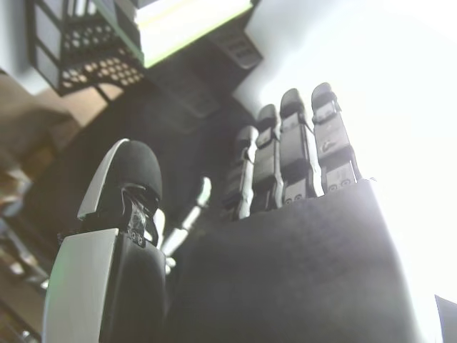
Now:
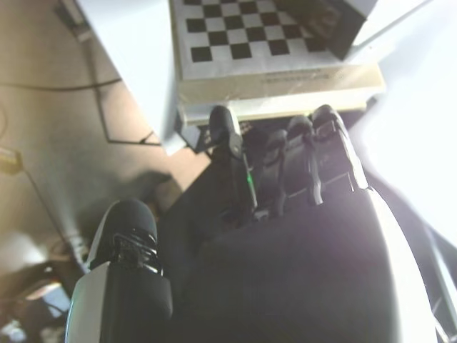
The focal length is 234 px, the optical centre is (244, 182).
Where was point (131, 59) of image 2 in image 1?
out of view
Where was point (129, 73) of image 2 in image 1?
out of view
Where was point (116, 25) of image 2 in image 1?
out of view
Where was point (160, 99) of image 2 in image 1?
out of view
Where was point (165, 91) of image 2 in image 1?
out of view
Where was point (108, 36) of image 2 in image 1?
out of view
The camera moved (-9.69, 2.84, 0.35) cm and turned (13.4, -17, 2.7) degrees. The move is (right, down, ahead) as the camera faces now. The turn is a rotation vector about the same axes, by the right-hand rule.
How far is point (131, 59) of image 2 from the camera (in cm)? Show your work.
In image 1: out of view, so can't triangulate
Depth by eye ≈ 34.3 cm
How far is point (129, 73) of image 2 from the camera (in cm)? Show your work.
In image 1: out of view, so can't triangulate
Depth by eye ≈ 36.0 cm
